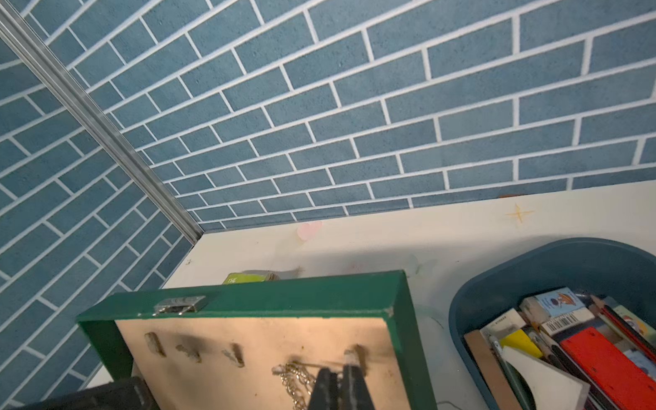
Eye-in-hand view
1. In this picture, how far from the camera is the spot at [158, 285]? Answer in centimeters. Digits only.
65.8
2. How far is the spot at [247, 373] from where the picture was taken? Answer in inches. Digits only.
6.8
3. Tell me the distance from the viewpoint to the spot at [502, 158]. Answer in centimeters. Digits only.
39.2
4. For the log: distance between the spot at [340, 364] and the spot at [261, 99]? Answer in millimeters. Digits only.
405
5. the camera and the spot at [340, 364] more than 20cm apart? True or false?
False
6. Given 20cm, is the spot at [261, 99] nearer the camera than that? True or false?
False
